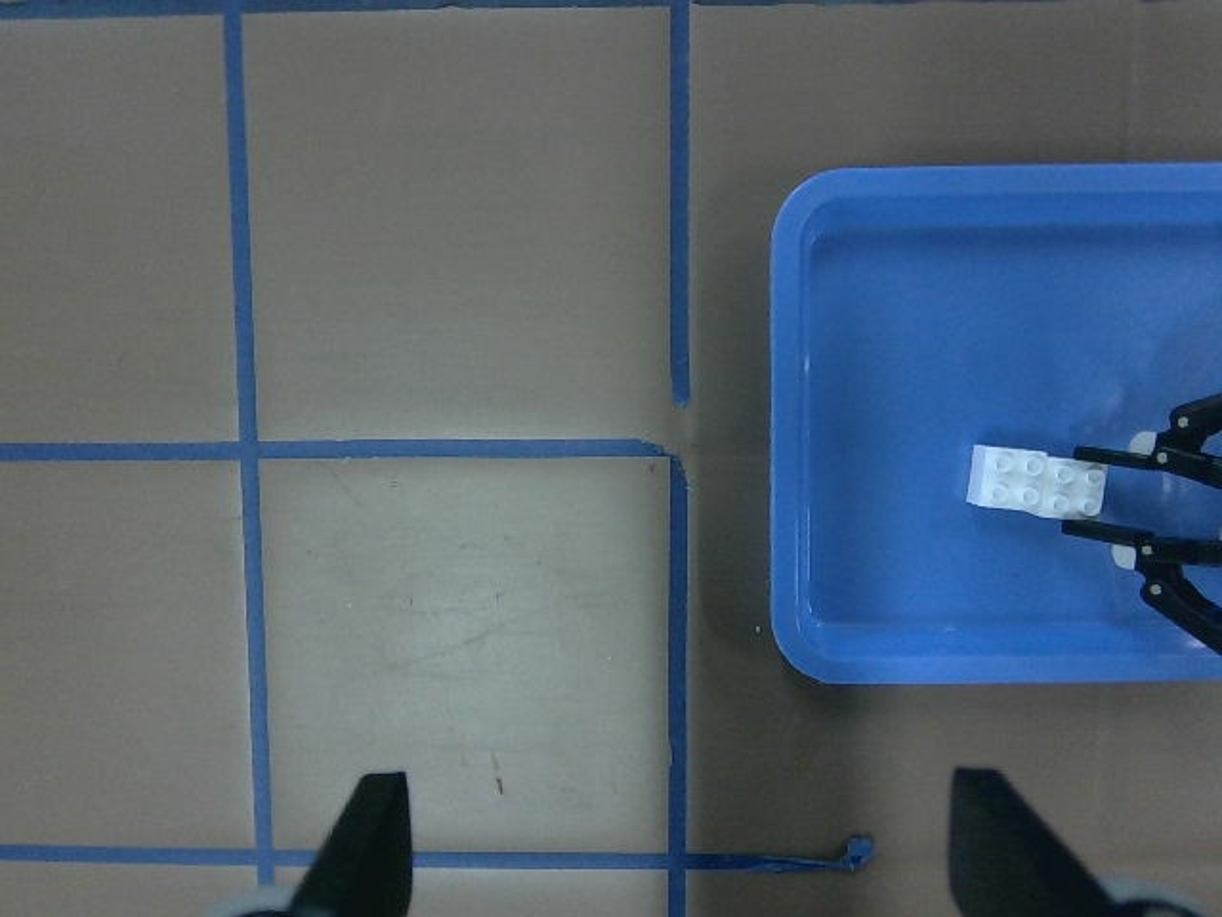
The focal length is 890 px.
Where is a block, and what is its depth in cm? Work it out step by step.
Pixel: (1039, 484)
Edge pixels: (970, 472), (1104, 495)
Apparent span = √((1104 − 970)² + (495 − 472)²) = 136 px
True span ≈ 6.9 cm
Depth = focal length × true span / apparent span = 890 × 6.9 / 136 = 45.2 cm
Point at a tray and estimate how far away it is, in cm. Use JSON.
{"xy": [881, 285], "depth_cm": 47.9}
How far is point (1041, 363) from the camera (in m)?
0.481
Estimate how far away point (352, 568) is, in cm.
50.3
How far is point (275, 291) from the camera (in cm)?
49.1
